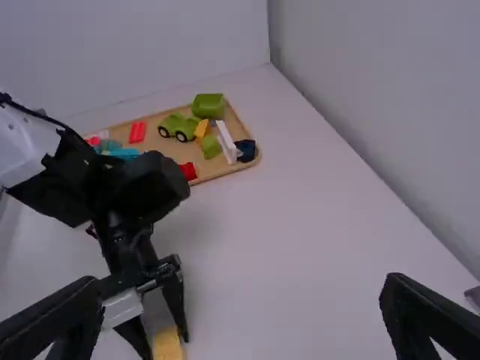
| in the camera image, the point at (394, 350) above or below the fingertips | below |
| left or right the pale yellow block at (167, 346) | left |
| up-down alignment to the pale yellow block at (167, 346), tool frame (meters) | down: 0.257 |
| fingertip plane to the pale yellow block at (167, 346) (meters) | 0.160 |
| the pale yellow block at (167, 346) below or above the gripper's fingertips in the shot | below |
